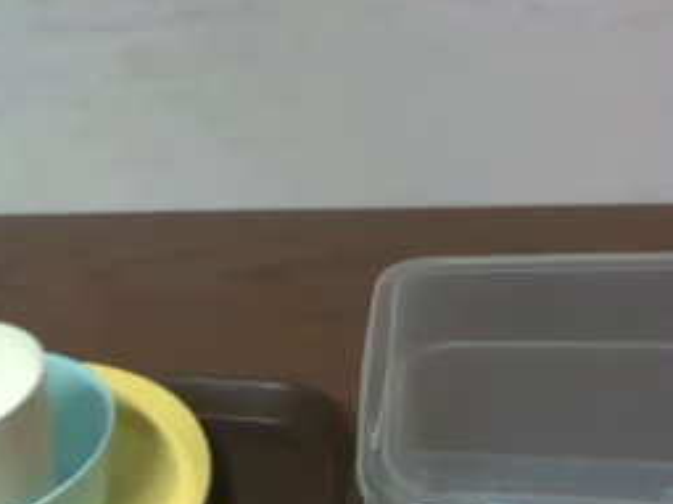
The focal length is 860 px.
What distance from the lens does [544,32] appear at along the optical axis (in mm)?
557

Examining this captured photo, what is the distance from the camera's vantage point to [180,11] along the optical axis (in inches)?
22.28

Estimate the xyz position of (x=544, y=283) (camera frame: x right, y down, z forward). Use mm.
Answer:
(69, 12, 316)

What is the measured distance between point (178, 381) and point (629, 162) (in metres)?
0.330

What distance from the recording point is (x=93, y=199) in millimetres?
631

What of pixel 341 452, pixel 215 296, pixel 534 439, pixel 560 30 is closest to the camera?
pixel 534 439

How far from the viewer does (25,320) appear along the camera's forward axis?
1.612ft

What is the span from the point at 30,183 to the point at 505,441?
1.397ft

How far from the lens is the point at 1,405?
0.939ft

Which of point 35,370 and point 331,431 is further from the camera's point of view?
point 331,431

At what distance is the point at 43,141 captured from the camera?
0.614 metres

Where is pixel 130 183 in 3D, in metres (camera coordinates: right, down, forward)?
(-0.151, -0.051, 0.622)

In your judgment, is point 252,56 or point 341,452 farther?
point 252,56

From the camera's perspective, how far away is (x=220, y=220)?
2.000ft

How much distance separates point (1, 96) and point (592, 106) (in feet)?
1.293

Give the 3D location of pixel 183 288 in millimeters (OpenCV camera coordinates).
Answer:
(-94, 22, 518)

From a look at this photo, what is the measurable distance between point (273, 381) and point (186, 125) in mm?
241

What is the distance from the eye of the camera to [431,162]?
0.598m

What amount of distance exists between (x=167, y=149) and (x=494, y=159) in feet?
0.717

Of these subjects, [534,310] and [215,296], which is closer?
[534,310]

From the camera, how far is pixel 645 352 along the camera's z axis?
32.7cm

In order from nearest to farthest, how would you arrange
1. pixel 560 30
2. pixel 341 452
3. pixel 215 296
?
pixel 341 452, pixel 215 296, pixel 560 30

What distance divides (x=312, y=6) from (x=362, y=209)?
0.454 ft
